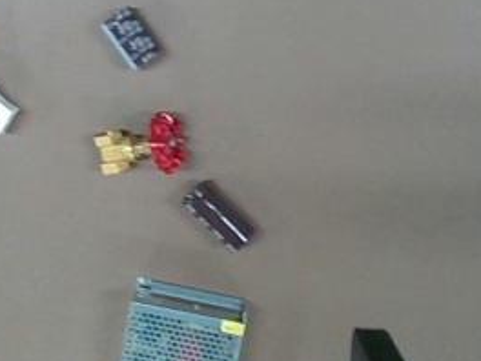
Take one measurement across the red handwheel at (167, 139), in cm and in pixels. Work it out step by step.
True size ≈ 5.1 cm
Edge pixels: (167, 112), (167, 174)
Size in the image = 174 - 112 = 62 px
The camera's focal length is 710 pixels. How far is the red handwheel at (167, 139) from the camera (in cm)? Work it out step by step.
Distance = focal length · true size / size in the image = 710 · 5.1 / 62 = 58.4 cm
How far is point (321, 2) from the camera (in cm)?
59.2
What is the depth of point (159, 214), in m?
0.628
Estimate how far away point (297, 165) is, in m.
0.613
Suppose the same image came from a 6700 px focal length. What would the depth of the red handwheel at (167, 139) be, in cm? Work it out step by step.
Distance = focal length · true size / size in the image = 6700 · 5.1 / 62 = 551.1 cm
